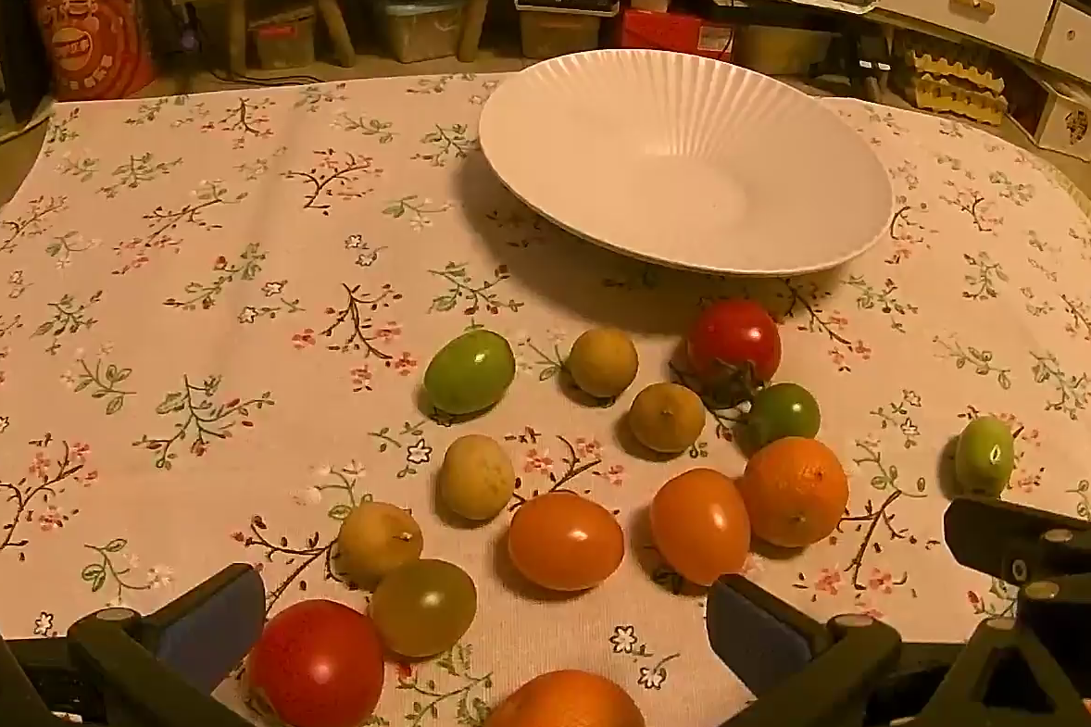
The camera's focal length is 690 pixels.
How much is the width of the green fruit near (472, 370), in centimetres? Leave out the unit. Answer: 3.5
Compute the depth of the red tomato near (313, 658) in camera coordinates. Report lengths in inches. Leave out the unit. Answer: 6.9
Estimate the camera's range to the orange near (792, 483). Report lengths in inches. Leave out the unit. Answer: 8.1
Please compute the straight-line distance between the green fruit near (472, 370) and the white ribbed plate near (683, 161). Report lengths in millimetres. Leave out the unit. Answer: 205
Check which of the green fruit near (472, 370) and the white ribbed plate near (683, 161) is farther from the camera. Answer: white ribbed plate
